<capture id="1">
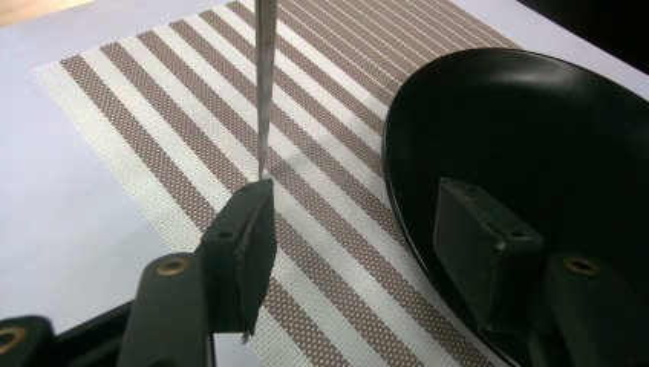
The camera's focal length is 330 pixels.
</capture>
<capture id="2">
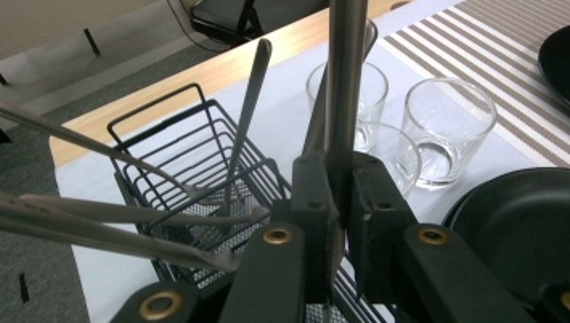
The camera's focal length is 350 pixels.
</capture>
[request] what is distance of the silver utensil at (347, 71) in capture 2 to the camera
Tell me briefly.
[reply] It's about 3.1 inches away.
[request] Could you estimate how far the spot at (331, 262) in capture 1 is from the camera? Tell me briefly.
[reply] About 6.1 inches from the camera.
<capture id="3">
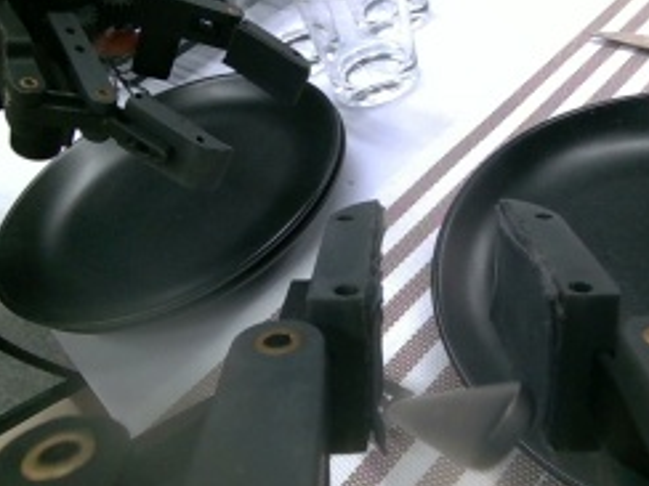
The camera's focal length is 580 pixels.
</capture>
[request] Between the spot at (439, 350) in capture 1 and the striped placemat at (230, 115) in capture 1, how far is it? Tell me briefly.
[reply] Close to 6.3 inches.
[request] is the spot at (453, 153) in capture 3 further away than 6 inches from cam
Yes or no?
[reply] Yes.
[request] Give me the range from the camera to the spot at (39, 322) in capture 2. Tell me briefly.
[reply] I'd estimate 38.8 inches.
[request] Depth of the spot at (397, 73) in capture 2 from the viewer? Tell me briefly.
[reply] Maybe 17.1 inches.
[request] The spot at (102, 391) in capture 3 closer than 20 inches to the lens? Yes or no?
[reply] Yes.
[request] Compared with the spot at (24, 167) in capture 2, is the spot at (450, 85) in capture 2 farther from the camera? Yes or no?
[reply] No.
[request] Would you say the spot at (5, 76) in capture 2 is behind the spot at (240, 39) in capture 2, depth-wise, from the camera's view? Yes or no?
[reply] Yes.
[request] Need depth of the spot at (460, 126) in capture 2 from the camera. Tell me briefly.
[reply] Depth: 12.3 inches.
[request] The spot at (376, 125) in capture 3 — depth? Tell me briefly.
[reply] 14.9 inches from the camera.
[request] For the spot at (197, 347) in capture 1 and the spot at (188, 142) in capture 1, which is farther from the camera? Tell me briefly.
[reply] The spot at (188, 142) in capture 1 is deeper.
